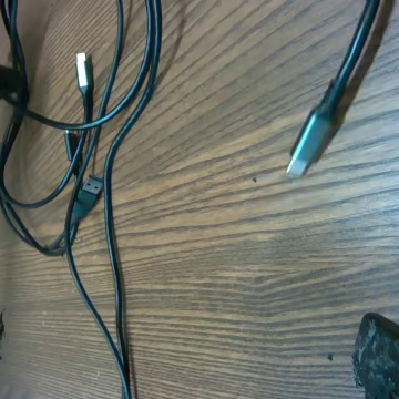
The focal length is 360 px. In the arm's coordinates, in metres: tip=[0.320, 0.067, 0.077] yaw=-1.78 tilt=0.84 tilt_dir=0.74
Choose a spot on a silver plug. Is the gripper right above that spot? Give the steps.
Silver plug: pixel (311, 142)
Spot straight below the gripper: (319, 278)
Offset right in the image ≈ -0.002 m
Offset up in the image ≈ 0.061 m
Image right, in the arm's axes = (cos(yaw), sin(yaw)) = (cos(-1.78), sin(-1.78)) = (-0.208, -0.978)
Image up, in the arm's axes = (-sin(yaw), cos(yaw)) = (0.978, -0.208)
Move = offset right * image right + offset up * image up = -0.002 * (-0.208, -0.978) + 0.061 * (0.978, -0.208) = (0.060, -0.011) m
Target = tip + move = (0.320, 0.067) + (0.060, -0.011) = (0.380, 0.056) m
Distance to move = sqrt(0.060^2 + (-0.011)^2) = 0.061 m
Lined up (within 0.02 m)? 0.061 >= 0.02, so no
